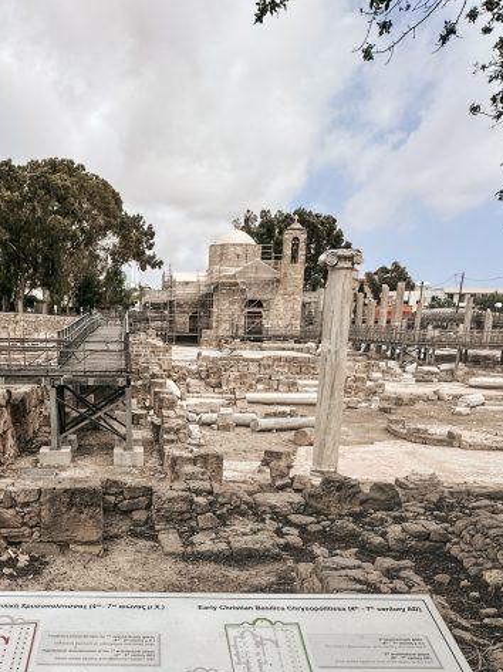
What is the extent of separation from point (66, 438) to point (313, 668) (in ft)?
46.9

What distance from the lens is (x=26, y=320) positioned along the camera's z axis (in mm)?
36611

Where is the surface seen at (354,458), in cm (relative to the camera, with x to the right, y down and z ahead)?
(253, 326, 1532)

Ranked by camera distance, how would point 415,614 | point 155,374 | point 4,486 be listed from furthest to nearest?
point 155,374 > point 4,486 > point 415,614

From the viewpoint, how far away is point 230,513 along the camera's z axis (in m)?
6.57

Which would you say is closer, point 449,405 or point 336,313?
point 336,313

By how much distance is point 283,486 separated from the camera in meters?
9.23

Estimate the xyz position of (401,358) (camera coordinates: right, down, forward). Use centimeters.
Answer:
(892, 206, 3949)

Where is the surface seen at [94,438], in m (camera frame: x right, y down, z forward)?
(-4.83, 3.20, 17.42)

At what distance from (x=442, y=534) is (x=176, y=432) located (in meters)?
8.02

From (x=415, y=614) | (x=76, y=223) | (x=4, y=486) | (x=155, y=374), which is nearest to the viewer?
(x=415, y=614)

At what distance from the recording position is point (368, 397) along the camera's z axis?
25380mm

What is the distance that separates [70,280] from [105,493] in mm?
38076

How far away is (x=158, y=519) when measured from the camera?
644 cm

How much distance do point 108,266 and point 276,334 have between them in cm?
1558

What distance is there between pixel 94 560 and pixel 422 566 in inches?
135

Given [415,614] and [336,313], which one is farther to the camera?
[336,313]

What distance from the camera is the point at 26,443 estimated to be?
16.8 m

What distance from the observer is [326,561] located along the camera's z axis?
5406mm

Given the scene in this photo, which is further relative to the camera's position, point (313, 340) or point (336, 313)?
point (313, 340)

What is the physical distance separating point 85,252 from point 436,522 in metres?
39.3

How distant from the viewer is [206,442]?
15038 millimetres

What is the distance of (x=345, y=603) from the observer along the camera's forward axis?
2356 mm
